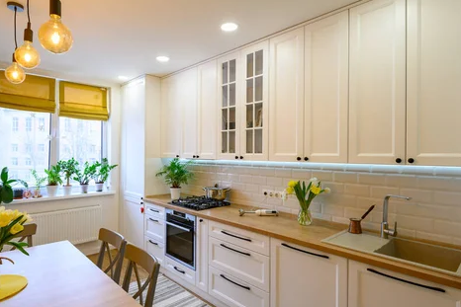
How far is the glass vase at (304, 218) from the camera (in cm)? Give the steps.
Opposite edges: (305, 209), (305, 225)
Real span ~ 13.2 cm
Apparent span = 225 - 209 = 16 px
Focal length ~ 270 px
Depth = focal length * real span / apparent span = 270 * 13.2 / 16 = 222.8 cm
